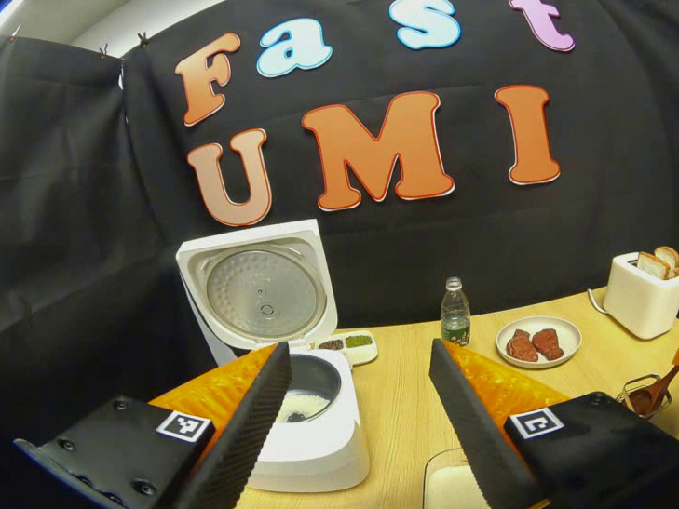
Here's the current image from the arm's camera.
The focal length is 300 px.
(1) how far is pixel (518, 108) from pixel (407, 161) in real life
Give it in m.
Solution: 0.346m.
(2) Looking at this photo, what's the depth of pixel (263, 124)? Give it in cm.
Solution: 77.4cm.
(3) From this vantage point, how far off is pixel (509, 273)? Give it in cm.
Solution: 72.3cm.
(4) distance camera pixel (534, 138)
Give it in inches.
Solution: 23.1in.
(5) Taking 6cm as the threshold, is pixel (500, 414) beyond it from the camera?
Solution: Yes.
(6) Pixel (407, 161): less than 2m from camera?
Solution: Yes.
